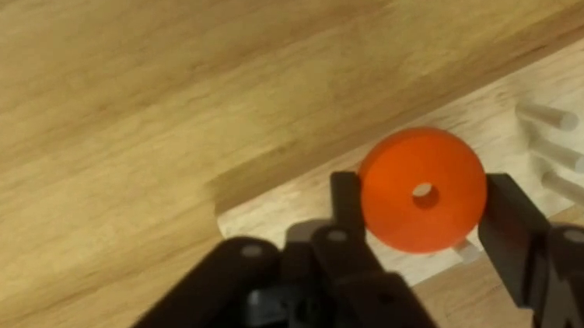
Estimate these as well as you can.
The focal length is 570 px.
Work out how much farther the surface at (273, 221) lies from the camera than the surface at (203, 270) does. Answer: around 3.1in
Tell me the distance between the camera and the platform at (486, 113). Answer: around 7.5in
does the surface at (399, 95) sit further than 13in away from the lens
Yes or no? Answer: no
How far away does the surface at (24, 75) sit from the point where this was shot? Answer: around 7.0in
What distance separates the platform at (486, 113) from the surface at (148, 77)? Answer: around 4.4in
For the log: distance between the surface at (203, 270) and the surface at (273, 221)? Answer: around 3.1in
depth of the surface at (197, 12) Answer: around 7.1in
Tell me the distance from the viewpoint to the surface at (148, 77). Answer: around 7.2in
